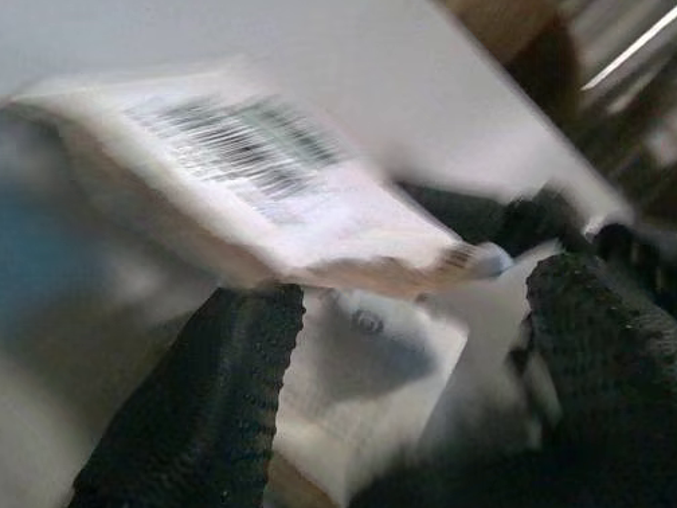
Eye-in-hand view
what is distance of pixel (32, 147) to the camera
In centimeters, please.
Around 12.9 centimetres
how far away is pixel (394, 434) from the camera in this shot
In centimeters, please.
Around 14.5 centimetres
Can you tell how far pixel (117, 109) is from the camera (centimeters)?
Around 12.2 centimetres
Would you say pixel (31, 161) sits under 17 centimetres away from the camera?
Yes
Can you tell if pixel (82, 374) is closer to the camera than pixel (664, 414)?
No
